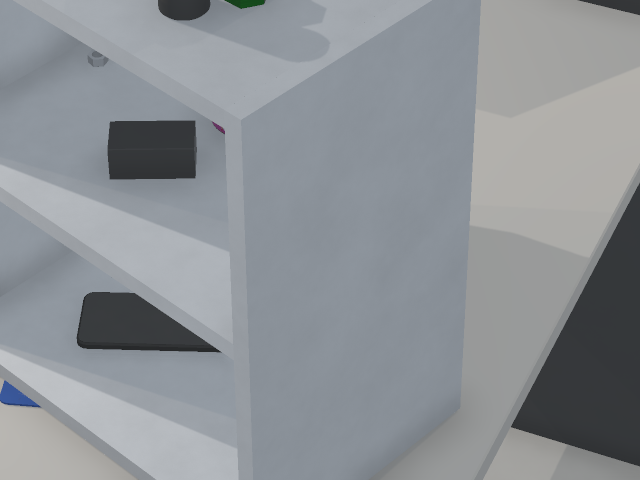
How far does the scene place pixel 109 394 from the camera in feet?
6.752

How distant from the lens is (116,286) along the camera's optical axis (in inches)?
85.37

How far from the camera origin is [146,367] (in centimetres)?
208.4

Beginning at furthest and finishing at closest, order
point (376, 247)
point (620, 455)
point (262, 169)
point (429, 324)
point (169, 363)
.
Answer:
point (620, 455)
point (169, 363)
point (429, 324)
point (376, 247)
point (262, 169)

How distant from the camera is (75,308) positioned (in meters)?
2.145

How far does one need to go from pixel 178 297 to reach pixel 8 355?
1.108 feet

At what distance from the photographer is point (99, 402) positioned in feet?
6.727

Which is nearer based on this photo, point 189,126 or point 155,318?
point 189,126

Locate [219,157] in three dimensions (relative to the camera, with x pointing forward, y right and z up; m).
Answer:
(1.949, -0.086, 0.071)

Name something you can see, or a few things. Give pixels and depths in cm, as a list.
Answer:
- box [152, 149]: 190.5 cm

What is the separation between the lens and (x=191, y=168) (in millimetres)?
1919

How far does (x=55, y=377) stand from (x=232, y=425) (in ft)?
0.572

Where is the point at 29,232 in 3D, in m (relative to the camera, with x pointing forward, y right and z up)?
(2.146, -0.274, 0.007)

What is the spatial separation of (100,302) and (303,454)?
33.3cm

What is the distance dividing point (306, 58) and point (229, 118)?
0.085 meters

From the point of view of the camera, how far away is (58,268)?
218.8 centimetres

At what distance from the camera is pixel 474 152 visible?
2.352m
